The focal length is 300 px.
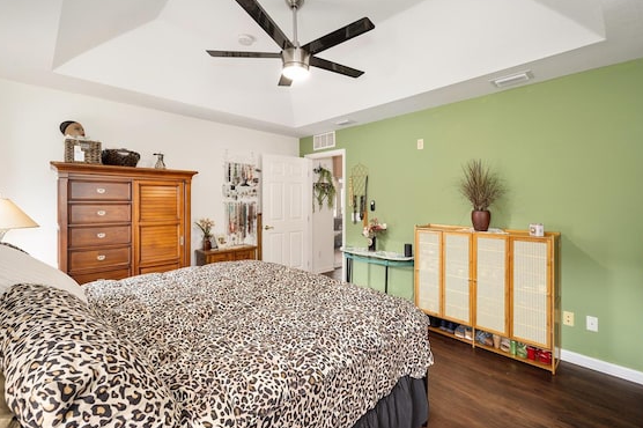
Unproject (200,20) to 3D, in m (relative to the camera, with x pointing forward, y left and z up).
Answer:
(2.74, 1.08, 1.75)

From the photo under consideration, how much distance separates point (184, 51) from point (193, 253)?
8.03ft

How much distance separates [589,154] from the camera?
2471 mm

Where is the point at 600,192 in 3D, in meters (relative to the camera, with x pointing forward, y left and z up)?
(2.43, -2.39, 0.18)

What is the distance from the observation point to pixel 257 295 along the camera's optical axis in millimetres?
2045

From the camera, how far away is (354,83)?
3515 mm

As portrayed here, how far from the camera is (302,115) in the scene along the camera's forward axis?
437cm

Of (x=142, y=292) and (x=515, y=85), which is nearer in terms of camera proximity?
(x=142, y=292)

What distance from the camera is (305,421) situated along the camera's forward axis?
1.21 metres

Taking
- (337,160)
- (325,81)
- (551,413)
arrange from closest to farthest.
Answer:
(551,413) → (325,81) → (337,160)

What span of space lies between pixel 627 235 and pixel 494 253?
989mm

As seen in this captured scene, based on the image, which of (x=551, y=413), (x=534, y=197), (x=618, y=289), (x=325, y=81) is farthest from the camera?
(x=325, y=81)

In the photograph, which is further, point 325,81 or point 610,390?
point 325,81

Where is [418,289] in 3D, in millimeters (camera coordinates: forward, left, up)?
(3360, -1090, -841)

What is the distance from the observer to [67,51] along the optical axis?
2.64 m

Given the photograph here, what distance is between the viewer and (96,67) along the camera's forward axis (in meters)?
2.93

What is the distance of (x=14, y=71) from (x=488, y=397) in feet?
15.8

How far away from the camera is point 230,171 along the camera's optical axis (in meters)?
4.52

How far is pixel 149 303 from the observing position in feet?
6.10

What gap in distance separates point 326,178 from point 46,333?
5.00 meters

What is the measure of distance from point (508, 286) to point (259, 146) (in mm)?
3836

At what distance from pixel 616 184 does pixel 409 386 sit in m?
2.37
